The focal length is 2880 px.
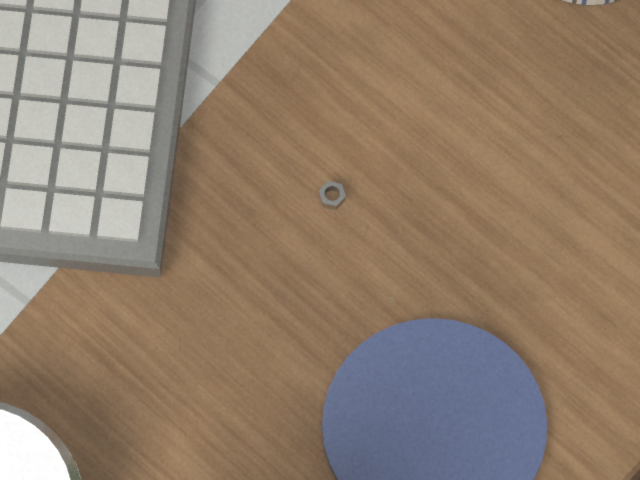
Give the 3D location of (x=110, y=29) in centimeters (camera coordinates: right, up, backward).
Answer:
(-8.4, 8.4, -115.3)

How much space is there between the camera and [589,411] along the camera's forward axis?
1117mm

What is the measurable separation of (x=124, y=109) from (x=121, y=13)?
4.2 cm

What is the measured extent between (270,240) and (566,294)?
4.68 inches

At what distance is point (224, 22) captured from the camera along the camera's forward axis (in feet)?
3.850

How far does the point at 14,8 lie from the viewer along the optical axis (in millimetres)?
1159

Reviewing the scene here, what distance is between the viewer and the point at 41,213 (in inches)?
44.30

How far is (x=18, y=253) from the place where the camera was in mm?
1124

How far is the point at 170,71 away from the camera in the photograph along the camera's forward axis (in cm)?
115.0

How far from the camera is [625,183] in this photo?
1151 mm

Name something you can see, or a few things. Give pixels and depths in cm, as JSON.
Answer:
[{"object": "nut", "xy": [332, 187], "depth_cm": 114.6}]

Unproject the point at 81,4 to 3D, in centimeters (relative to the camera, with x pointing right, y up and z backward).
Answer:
(-9.6, 9.5, -115.7)

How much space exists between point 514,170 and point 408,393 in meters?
0.105

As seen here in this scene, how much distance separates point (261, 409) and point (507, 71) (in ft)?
0.572

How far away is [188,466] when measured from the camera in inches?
43.64
